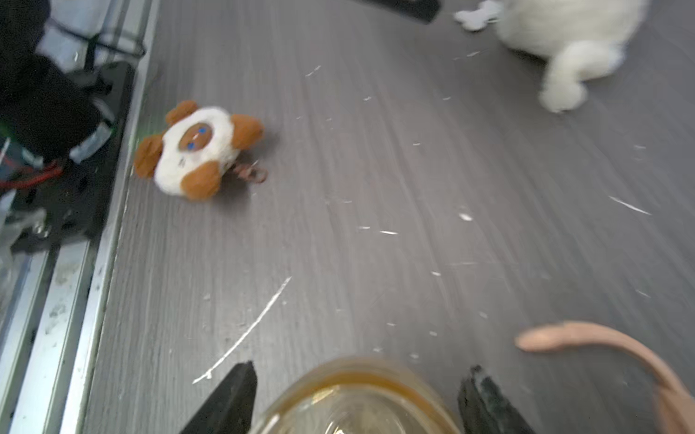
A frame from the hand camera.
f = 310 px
How far into the scene is pixel (575, 234), counting from the camera, in mm?

About 204 mm.

Does pixel (182, 344) lie beyond 300 mm of the camera? Yes or no?

No.

Quick one: depth of pixel (457, 108), in mm?

About 267 mm.

the depth at pixel (8, 284), in mm?

About 239 mm.

Give me the range from the camera to pixel (539, 392). In mm, please.

About 168 mm.

